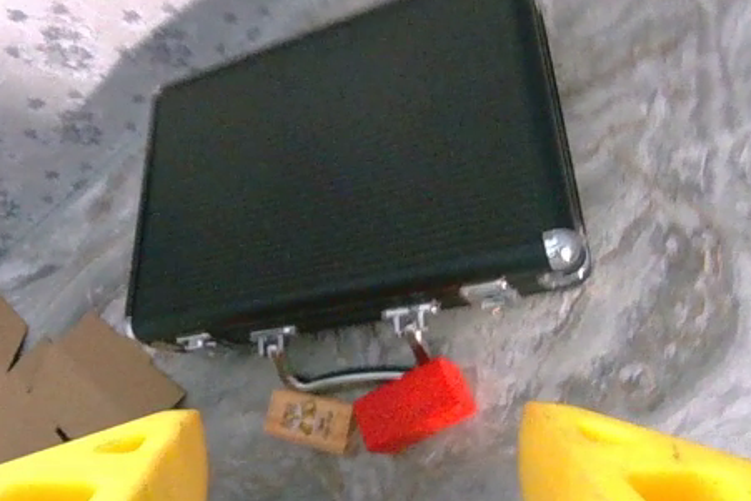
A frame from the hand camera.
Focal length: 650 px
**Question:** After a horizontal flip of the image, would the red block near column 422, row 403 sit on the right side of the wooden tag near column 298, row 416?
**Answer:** No.

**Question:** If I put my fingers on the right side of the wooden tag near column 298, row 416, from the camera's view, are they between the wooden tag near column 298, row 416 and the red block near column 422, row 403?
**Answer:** Yes.

